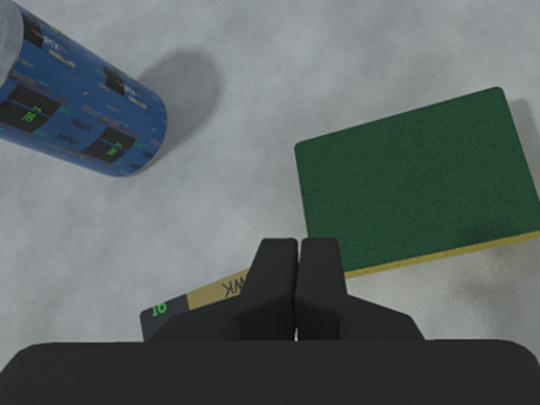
In the plane normal to the approach direction, the tool must move to align with the can located at (72, 99) by 12.9 cm to the left and 0.4 cm up.
To be level with the sponge located at (421, 184), the gripper must still advance 10.7 cm.
In this image, the depth of the can located at (72, 99) is roughly 26.0 cm.
The TCP must translate sideways to align with the sponge located at (421, 184), by 5.0 cm to the right.
